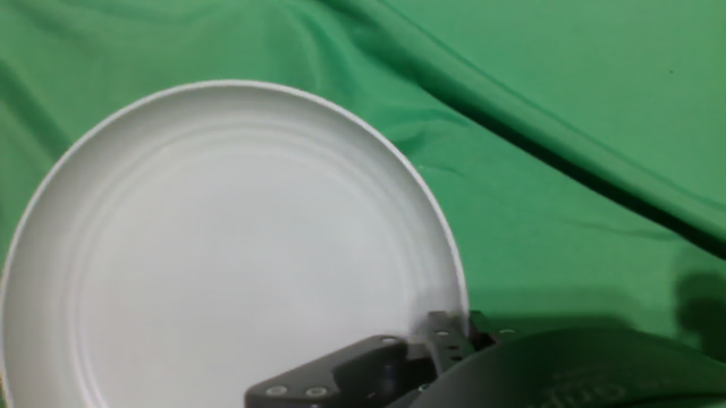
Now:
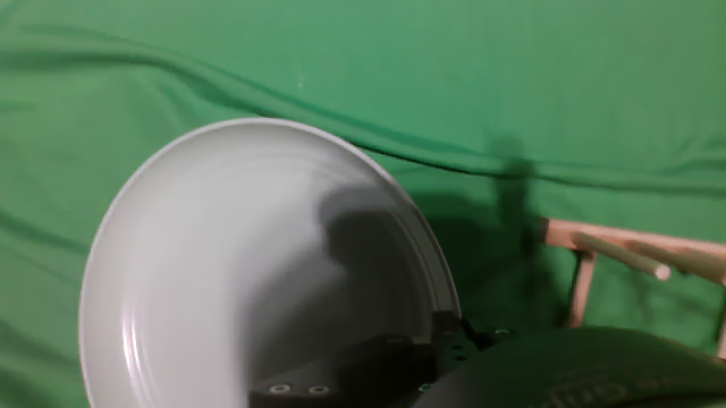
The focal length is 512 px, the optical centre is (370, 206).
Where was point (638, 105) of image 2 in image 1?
out of view
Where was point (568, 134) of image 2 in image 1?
out of view
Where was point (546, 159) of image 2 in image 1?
out of view
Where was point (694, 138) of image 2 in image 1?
out of view
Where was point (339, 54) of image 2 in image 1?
[574, 33]
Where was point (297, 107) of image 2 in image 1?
[492, 88]
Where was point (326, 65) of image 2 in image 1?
[549, 43]
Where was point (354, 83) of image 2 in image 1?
[586, 77]
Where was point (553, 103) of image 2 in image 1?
out of view
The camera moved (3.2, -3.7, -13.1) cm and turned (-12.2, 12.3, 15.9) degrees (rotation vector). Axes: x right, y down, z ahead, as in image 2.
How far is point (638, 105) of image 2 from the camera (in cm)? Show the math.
In image 1: out of view, so can't triangulate
Depth by eye ≈ 37.7 cm
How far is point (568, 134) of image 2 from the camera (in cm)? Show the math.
In image 1: out of view, so can't triangulate
Depth by eye ≈ 37.4 cm
